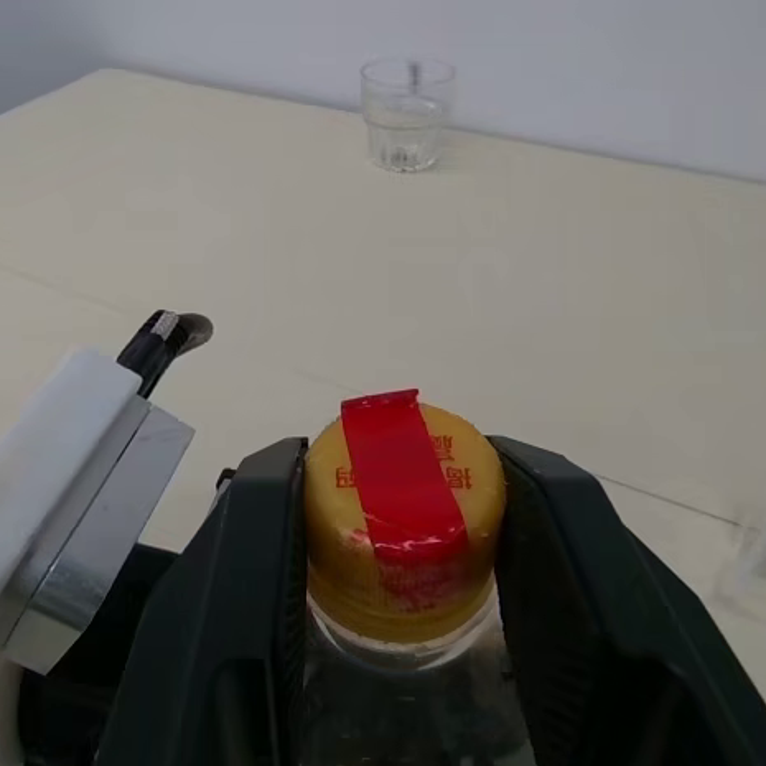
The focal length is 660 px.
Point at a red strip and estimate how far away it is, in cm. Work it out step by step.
Position in the image: (404, 471)
Edges: (358, 492), (441, 470)
Apparent size = √((441 − 358)² + (492 − 470)²) = 86 px
True size ≈ 1.1 cm
Depth = focal length × true size / apparent size = 660 × 1.1 / 86 = 8.4 cm
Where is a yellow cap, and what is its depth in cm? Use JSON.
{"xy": [401, 523], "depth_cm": 7.7}
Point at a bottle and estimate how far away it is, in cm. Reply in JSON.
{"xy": [404, 661], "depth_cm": 9.1}
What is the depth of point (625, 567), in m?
0.065
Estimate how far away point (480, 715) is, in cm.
9.6
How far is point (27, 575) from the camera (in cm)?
10.8
